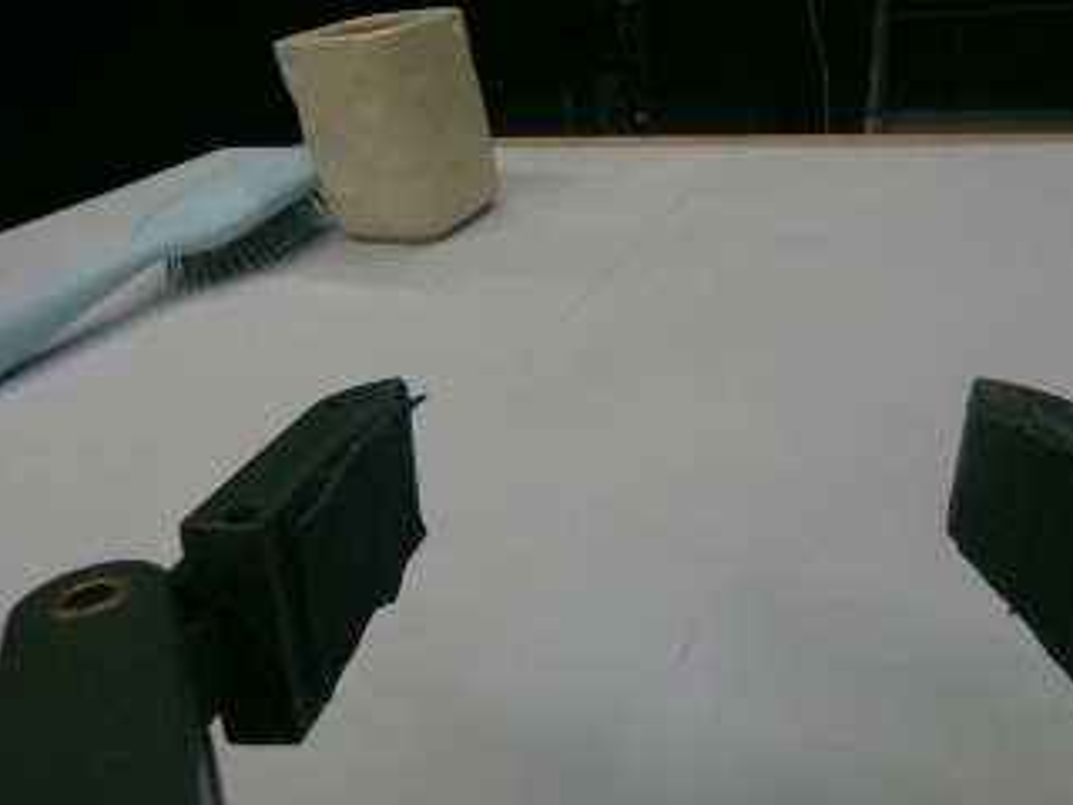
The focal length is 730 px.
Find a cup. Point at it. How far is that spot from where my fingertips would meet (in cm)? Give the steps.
Where the fingertips would meet: at (683, 445), depth ~ 11.2 cm
Cup: at (377, 72), depth ~ 35.2 cm
Forward = object depth - fingertip depth = 35.2 - 11.2 = 24.0 cm
Right of the fingertips ~ -12.9 cm
Down from the fingertips ~ -16.7 cm
Distance = sqrt(forward**2 + right**2 + down**2) = sqrt(24.0**2 + (-12.9)**2 + (-16.7)**2) = 32.0 cm
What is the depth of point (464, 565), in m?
0.197
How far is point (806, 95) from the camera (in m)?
1.639
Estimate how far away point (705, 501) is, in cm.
20.6
